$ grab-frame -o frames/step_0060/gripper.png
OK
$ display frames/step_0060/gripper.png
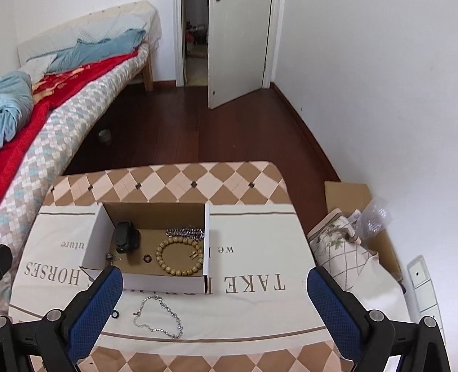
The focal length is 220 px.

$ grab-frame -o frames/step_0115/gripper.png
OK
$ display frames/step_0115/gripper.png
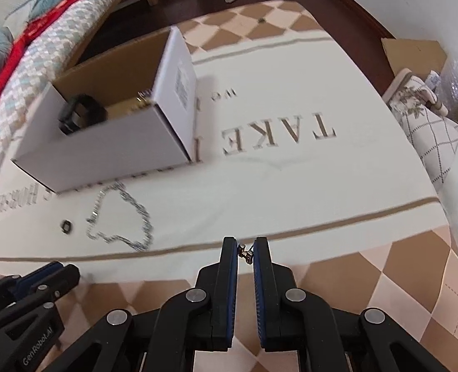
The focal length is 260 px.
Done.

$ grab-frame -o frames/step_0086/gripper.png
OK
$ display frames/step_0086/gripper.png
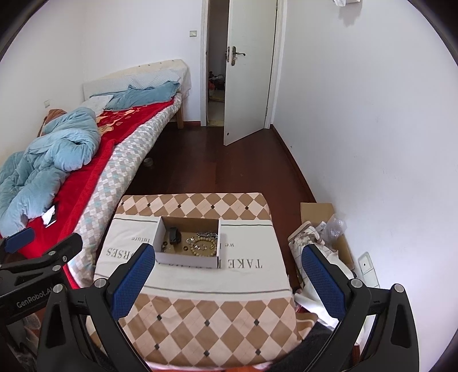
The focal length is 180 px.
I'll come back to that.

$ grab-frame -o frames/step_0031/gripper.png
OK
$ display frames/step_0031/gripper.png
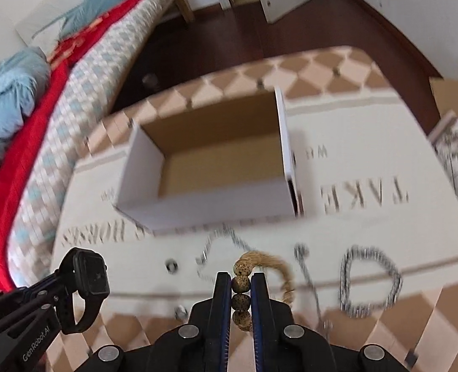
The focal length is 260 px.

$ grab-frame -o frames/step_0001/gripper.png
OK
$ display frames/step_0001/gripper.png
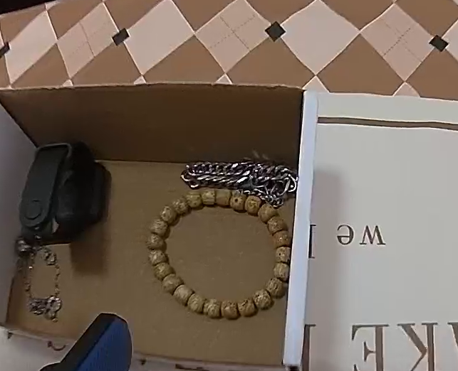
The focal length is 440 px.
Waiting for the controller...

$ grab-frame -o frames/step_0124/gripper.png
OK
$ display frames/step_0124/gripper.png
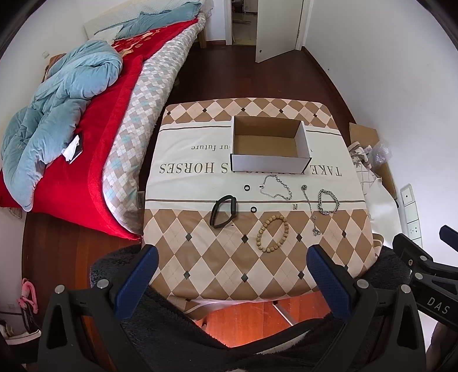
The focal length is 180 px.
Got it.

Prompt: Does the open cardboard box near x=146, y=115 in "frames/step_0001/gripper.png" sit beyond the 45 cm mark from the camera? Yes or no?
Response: no

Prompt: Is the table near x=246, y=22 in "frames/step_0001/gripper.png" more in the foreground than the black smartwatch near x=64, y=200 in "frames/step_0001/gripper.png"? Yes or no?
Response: no

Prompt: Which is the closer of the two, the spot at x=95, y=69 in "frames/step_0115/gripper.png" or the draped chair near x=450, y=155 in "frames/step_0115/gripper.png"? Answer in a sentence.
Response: That would be the spot at x=95, y=69 in "frames/step_0115/gripper.png".

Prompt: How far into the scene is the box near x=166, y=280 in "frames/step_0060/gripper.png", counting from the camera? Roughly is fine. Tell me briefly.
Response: Around 26 cm.

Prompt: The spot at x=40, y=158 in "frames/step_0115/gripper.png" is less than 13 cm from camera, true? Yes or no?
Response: no

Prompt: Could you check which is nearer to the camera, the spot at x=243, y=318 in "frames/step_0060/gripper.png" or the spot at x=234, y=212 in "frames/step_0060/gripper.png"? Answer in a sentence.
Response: The nearer one is the spot at x=243, y=318 in "frames/step_0060/gripper.png".

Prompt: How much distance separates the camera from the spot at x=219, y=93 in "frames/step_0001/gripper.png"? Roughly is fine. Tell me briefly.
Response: Looks like 20 cm.

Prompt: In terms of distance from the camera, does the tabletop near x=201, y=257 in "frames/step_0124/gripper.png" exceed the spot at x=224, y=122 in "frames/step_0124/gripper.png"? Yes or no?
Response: no

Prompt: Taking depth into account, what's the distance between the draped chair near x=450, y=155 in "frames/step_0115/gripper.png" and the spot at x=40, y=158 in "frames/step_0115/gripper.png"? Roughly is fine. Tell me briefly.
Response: Around 67 cm.

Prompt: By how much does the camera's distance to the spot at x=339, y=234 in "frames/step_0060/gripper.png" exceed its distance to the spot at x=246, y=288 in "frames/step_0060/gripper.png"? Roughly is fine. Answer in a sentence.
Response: The spot at x=339, y=234 in "frames/step_0060/gripper.png" sits 37 cm further back.

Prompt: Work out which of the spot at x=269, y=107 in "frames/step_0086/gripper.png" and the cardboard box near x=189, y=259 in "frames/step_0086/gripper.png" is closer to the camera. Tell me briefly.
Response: The cardboard box near x=189, y=259 in "frames/step_0086/gripper.png", it seems.

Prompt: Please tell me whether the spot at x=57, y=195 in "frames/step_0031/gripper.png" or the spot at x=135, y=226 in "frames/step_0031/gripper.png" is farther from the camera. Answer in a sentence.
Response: The spot at x=57, y=195 in "frames/step_0031/gripper.png", it's more distant.

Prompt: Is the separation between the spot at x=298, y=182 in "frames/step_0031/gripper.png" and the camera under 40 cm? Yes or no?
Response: yes

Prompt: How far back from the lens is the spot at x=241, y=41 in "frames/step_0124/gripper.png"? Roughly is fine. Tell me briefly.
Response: Looks like 176 cm.

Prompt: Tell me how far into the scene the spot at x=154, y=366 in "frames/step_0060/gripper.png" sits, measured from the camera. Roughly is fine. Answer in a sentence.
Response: It's 21 cm away.

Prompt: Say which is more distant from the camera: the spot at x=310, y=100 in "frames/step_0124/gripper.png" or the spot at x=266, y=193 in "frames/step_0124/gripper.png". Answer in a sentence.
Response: That's the spot at x=310, y=100 in "frames/step_0124/gripper.png".

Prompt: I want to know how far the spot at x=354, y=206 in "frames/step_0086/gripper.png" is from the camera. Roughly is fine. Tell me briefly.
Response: Roughly 76 cm.

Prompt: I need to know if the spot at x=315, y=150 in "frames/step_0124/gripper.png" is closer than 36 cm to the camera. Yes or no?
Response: no

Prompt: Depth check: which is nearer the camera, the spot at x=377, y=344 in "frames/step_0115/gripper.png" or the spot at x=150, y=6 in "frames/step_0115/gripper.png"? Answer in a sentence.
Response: The nearer one is the spot at x=377, y=344 in "frames/step_0115/gripper.png".

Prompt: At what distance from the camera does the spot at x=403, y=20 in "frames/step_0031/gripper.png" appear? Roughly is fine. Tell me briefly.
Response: 87 cm.

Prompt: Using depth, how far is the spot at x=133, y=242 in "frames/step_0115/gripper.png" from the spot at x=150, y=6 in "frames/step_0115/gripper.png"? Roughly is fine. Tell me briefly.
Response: About 218 cm.

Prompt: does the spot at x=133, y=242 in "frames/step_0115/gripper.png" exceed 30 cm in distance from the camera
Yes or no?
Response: no

